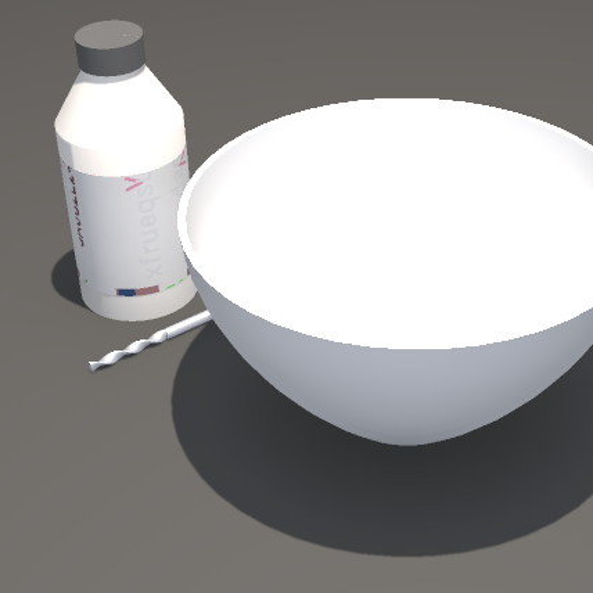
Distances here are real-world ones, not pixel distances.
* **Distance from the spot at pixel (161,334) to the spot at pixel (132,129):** 100 mm
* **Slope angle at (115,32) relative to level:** 0 deg
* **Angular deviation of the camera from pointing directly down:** 54 deg
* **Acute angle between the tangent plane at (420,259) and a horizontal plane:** 51 deg
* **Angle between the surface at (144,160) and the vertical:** 0 deg
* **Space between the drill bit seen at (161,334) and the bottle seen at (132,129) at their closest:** 13 mm
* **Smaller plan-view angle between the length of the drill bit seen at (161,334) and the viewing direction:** 55 deg
